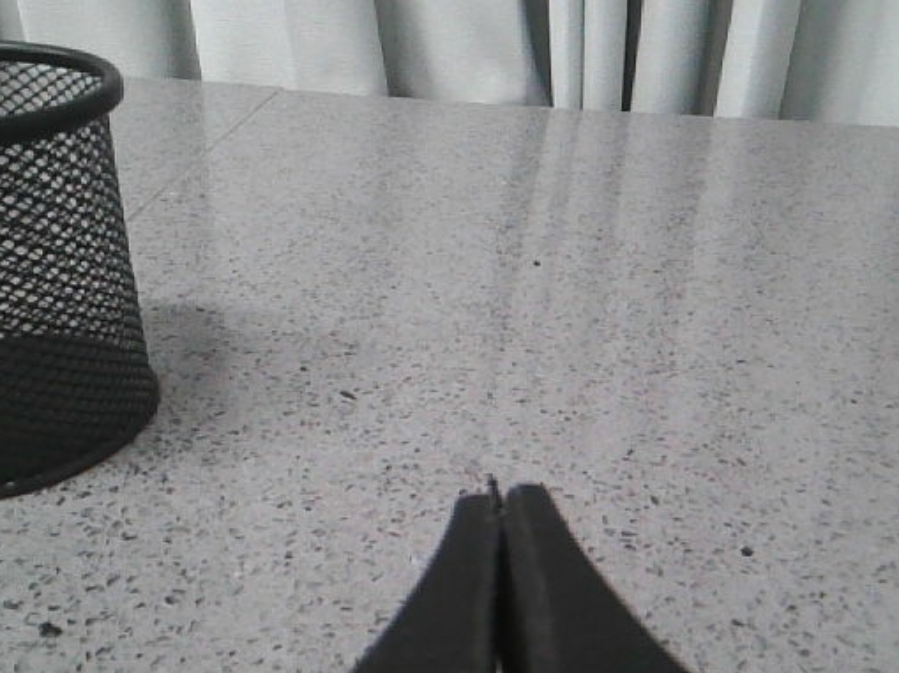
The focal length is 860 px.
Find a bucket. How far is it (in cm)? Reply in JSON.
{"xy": [22, 267], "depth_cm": 20.3}
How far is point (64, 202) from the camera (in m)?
0.207
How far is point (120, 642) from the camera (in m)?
0.186
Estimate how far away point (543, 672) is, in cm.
7.2
